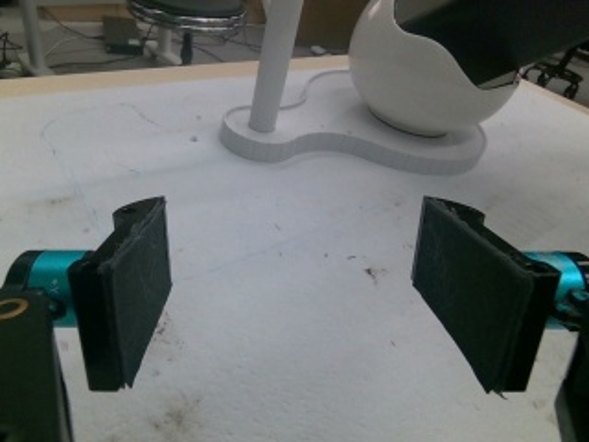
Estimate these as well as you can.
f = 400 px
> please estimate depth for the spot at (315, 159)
30.6 centimeters
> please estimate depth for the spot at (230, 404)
15.3 centimeters
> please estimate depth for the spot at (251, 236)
22.6 centimeters
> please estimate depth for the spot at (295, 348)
17.9 centimeters
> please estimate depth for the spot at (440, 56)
27.8 centimeters
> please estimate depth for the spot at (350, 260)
23.1 centimeters
